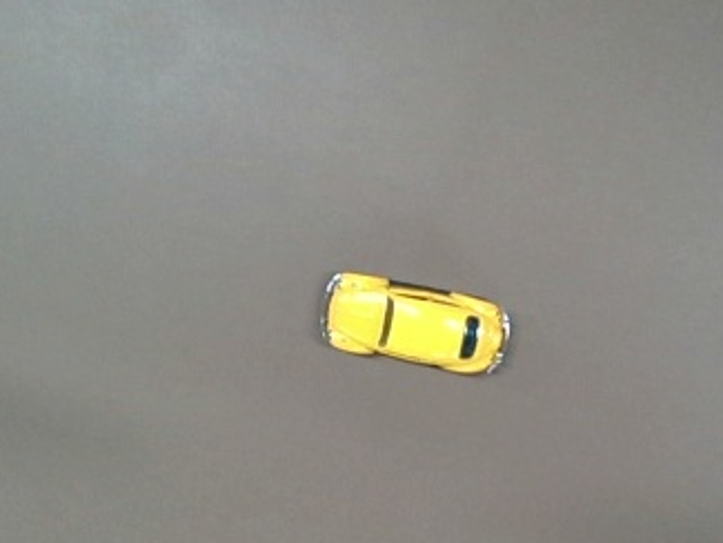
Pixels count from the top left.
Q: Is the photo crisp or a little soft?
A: The photo is a little soft, with fine details slightly blurred.
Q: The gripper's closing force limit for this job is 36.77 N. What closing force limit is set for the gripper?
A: The gripper's closing force limit is 36.77 N.
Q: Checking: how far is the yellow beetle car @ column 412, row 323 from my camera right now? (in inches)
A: 19.5
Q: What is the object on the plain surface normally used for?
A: Playing or display
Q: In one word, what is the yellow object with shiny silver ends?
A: Car
